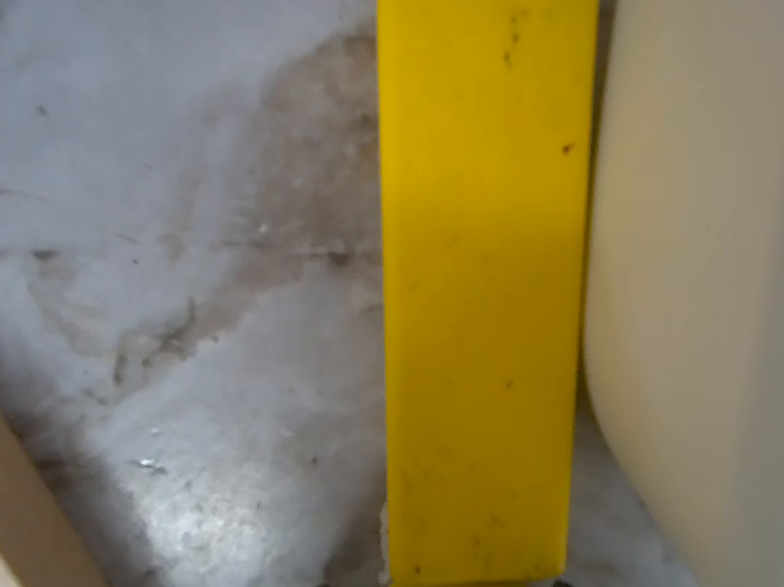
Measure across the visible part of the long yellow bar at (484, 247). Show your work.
Actual size ≈ 2.8 cm
Endpoints: (384, 247), (582, 247)
Size in pixels = 582 - 384 = 198 px
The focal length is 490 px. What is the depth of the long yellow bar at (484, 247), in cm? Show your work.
Distance = focal length · actual size / size in pixels = 490 · 2.8 / 198 = 6.9 cm
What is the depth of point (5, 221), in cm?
7.8
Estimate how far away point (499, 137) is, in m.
0.07
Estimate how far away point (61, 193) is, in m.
0.08
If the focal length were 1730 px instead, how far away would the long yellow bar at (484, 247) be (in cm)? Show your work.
Distance = focal length · actual size / size in pixels = 1730 · 2.8 / 198 = 24.5 cm
